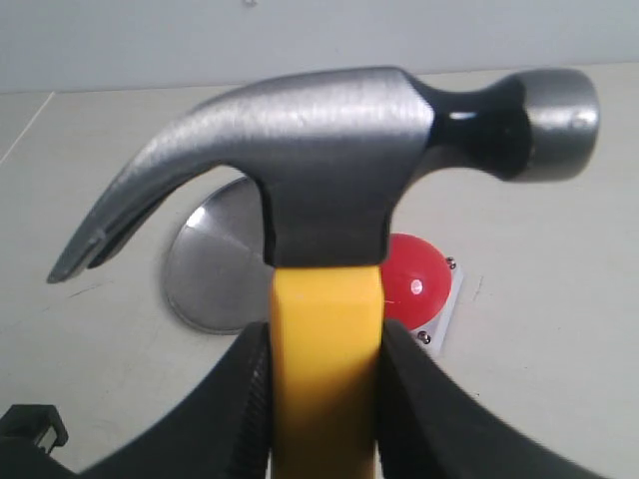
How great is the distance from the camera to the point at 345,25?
2.010 ft

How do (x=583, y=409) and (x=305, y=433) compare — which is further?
(x=583, y=409)

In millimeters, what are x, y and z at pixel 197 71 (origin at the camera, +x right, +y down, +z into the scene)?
(-189, -236, 776)

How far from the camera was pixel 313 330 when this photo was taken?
9.4cm

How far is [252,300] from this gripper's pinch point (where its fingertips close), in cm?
41.2

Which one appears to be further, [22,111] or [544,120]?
[22,111]

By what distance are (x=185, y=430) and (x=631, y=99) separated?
0.567 metres

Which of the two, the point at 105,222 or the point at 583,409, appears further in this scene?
the point at 583,409

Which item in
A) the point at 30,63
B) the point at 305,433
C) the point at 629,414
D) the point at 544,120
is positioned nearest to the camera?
the point at 544,120

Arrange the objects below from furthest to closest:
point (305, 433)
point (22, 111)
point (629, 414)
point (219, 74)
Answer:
point (22, 111), point (219, 74), point (629, 414), point (305, 433)

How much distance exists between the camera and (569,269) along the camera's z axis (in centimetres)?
42.3

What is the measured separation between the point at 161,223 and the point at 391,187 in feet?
1.998

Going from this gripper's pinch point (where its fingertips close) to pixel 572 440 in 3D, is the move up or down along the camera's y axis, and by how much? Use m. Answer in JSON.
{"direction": "down", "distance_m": 0.122}

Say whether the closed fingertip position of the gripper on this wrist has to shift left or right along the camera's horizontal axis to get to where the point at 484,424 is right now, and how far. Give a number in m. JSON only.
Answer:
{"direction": "right", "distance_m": 0.023}

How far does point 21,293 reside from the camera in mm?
674

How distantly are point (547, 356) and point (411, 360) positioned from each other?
13.61 inches

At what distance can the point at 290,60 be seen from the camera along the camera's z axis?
69.3 centimetres

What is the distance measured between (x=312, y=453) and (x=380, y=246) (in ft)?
0.148

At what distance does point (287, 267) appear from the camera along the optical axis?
0.095 meters

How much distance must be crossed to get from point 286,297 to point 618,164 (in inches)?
18.73

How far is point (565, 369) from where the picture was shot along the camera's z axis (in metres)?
0.380

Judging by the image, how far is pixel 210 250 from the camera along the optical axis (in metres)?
0.579

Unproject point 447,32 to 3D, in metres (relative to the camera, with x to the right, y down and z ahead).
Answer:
(0.151, -0.220, 0.576)

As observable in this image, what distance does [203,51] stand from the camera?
2.408 feet

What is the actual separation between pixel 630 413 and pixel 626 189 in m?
0.201

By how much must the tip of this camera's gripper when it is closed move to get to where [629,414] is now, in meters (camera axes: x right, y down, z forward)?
(0.218, 0.102, 0.228)

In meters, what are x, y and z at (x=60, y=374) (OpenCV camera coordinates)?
(-0.294, 0.175, 0.567)
